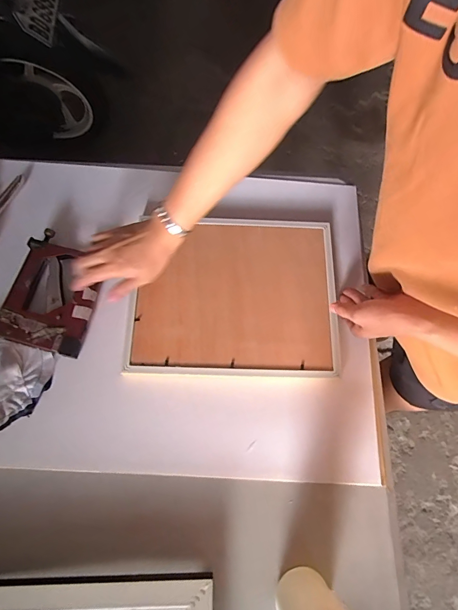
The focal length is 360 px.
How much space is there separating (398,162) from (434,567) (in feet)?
4.158

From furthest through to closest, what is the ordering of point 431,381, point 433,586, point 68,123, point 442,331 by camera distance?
1. point 68,123
2. point 433,586
3. point 431,381
4. point 442,331

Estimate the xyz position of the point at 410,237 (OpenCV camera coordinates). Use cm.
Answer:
(16.9, -6.3, 33.6)

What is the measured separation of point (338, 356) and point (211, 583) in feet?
1.097

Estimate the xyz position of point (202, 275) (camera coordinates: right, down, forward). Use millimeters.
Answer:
(-42, -47, 588)

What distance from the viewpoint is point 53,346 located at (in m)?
0.538

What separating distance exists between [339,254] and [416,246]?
0.276 meters

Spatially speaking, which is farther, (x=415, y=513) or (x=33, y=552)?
(x=415, y=513)

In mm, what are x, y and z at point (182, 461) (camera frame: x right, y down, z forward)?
(-63, 215, 504)

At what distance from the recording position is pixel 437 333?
0.398m

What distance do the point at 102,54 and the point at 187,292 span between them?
4.216 feet

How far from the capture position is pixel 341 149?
5.594 ft

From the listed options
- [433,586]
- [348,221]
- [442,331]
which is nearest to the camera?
[442,331]

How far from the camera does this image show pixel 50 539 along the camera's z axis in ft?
1.536

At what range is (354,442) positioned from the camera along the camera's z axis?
1.683 feet

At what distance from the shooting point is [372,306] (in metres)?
0.452

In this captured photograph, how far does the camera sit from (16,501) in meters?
0.481

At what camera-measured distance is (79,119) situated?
4.771ft

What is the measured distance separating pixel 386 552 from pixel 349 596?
70 mm

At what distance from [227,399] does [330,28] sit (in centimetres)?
43.8

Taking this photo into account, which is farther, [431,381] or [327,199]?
[327,199]

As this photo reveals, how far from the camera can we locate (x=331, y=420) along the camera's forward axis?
52.3 centimetres

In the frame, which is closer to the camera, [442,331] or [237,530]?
[442,331]
